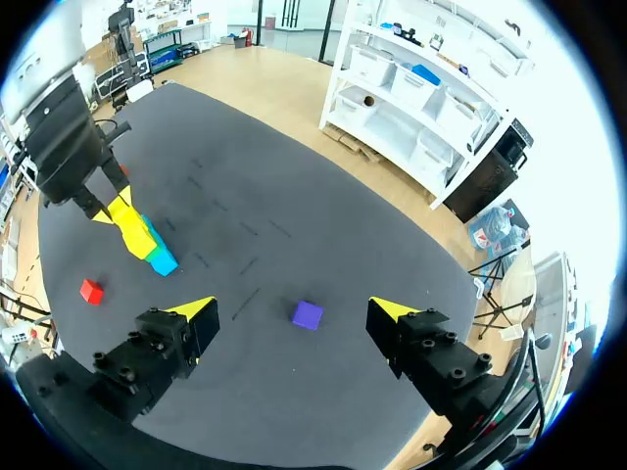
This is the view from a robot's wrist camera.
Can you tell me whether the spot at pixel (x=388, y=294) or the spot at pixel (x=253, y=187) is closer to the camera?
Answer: Going with the spot at pixel (x=388, y=294).
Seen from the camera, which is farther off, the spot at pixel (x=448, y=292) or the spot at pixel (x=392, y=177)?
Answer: I'd go with the spot at pixel (x=392, y=177).
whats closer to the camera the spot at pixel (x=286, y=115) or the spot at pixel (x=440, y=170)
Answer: Looks like the spot at pixel (x=440, y=170).
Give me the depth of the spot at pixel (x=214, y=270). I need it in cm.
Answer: Estimated at 27.3 cm.
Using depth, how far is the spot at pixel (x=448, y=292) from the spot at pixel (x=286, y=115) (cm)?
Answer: That's roughly 177.5 cm.
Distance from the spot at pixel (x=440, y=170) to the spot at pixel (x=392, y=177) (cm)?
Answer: roughly 38.4 cm
